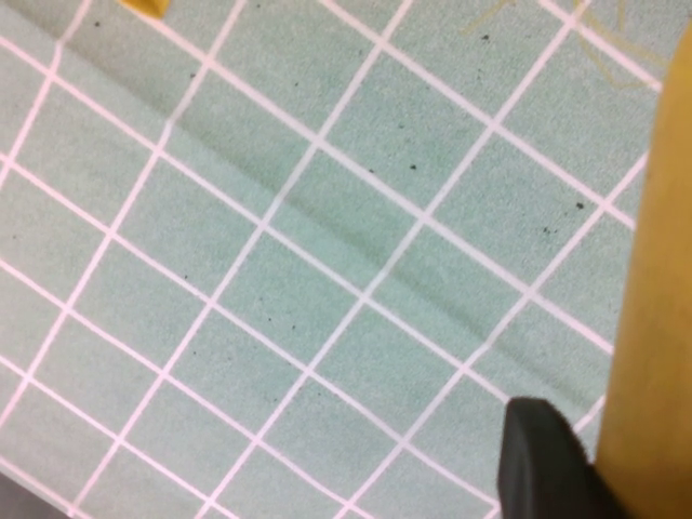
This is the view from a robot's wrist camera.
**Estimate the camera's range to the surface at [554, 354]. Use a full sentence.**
The camera's distance to the surface at [554, 354] comes out to 247 mm.

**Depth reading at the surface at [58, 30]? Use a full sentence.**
By my estimate, the surface at [58, 30] is 241 mm from the camera.

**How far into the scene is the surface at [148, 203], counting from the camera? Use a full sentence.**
Seen from the camera, the surface at [148, 203] lies at a depth of 255 mm.

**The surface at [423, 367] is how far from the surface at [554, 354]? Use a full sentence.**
The distance separating the surface at [554, 354] and the surface at [423, 367] is roughly 49 mm.

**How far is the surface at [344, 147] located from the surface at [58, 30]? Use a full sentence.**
The surface at [344, 147] and the surface at [58, 30] are 113 mm apart.

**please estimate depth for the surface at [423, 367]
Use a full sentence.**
From where the picture was taken, the surface at [423, 367] is about 257 mm away.

